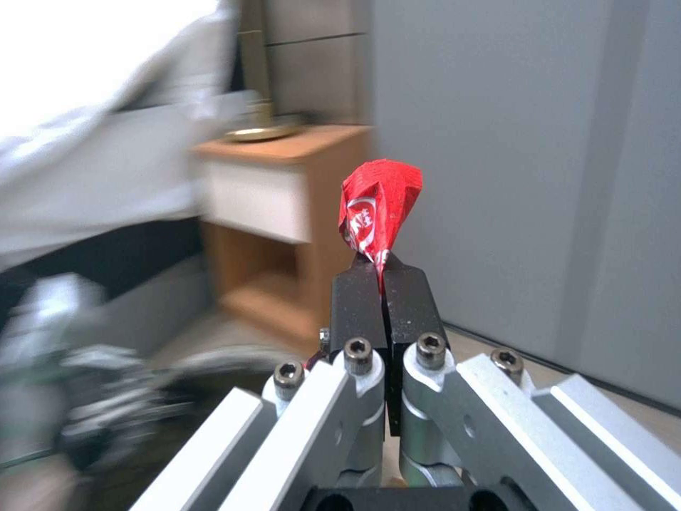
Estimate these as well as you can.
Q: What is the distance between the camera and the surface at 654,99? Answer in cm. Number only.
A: 51.8
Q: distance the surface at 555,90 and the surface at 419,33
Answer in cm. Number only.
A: 26.0
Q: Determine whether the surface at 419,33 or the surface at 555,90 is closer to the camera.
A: surface at 555,90
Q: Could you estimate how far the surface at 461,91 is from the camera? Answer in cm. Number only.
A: 68.1
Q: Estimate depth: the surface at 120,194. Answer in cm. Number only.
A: 82.8
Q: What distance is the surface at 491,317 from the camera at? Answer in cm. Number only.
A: 85.7
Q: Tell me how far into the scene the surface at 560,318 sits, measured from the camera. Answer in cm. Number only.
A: 75.0
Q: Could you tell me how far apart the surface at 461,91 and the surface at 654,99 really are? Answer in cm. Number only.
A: 29.5
